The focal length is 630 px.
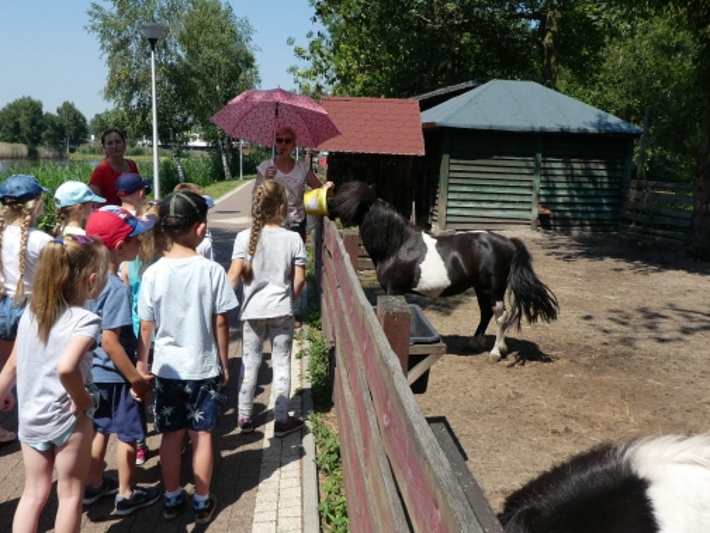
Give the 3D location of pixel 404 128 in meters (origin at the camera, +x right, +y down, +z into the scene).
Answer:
(1.12, -3.14, 14.30)

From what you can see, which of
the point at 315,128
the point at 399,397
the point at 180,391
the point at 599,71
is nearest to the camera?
the point at 399,397

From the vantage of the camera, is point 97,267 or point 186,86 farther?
point 186,86

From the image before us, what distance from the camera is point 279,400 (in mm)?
4169

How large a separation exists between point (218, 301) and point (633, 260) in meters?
10.6

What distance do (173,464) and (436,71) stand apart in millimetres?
24063

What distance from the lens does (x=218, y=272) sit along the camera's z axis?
3.26 metres

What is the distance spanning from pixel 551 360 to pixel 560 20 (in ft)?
64.1

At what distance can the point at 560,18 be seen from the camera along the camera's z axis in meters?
21.9

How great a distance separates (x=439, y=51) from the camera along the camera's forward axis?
2390 cm

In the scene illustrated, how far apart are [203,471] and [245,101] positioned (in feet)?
12.7

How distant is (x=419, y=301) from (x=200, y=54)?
30460 mm

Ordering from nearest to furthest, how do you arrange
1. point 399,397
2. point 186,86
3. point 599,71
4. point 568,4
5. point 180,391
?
point 399,397 < point 180,391 < point 568,4 < point 599,71 < point 186,86

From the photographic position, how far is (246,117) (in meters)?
6.16

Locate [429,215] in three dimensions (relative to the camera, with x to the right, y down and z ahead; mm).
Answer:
(1952, -1326, 16433)

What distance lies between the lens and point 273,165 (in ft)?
18.5

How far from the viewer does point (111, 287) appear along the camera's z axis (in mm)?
3089

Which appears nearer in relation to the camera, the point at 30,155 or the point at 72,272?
the point at 72,272

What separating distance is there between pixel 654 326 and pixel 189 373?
20.2 feet

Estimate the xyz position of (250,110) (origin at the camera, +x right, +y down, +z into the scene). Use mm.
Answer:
(-1013, -1520, 6112)

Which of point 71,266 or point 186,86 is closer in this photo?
point 71,266

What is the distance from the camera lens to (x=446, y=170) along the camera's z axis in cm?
1532

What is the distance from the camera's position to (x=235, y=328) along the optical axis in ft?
22.2
